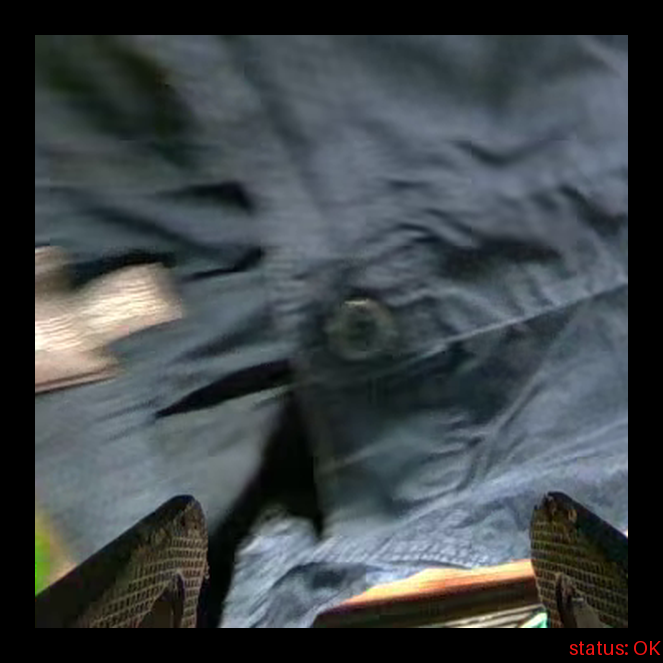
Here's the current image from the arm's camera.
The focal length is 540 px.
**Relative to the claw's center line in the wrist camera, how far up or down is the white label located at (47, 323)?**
up 15 mm

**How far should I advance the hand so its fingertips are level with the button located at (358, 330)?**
about 86 mm

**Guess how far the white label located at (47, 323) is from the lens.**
about 135 mm

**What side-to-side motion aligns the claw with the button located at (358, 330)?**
left 3 mm

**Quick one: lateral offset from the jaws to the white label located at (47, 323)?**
left 81 mm

